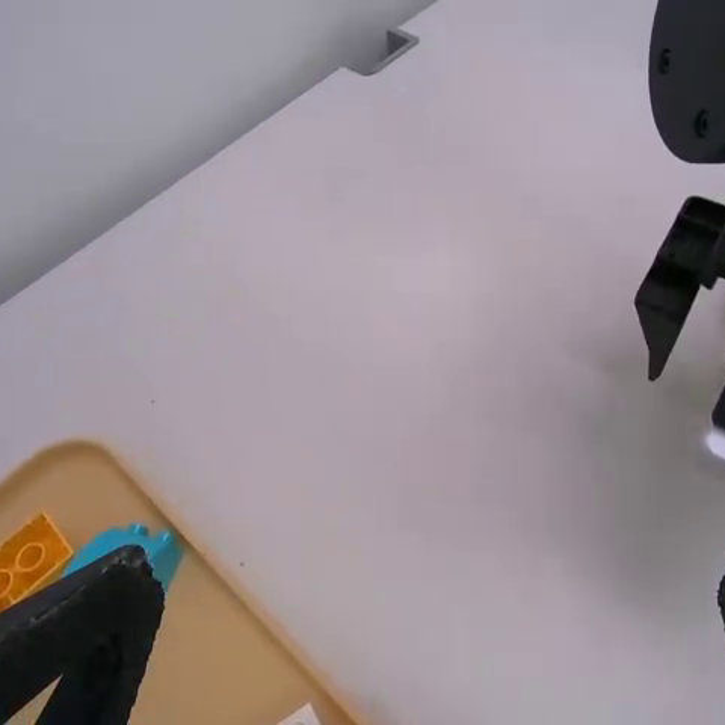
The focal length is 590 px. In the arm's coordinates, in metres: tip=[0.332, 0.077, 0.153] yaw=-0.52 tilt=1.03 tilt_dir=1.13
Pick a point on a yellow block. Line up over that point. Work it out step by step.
Yellow block: pixel (37, 552)
Going straight down, the gripper lands at: (497, 684)
Offset right in the image ≈ -0.213 m
Offset up in the image ≈ 0.056 m
Image right, in the arm's axes = (cos(yaw), sin(yaw)) = (cos(-0.52), sin(-0.52)) = (0.868, -0.497)
Image up, in the arm's axes = (-sin(yaw), cos(yaw)) = (0.497, 0.868)
Move = offset right * image right + offset up * image up = -0.213 * (0.868, -0.497) + 0.056 * (0.497, 0.868) = (-0.157, 0.154) m
Goal = tip + move = (0.332, 0.077) + (-0.157, 0.154) = (0.175, 0.231) m
Distance to move = sqrt((-0.157)^2 + 0.154^2) = 0.220 m
Lined up already (within 0.02 m)? 0.220 >= 0.02, so no
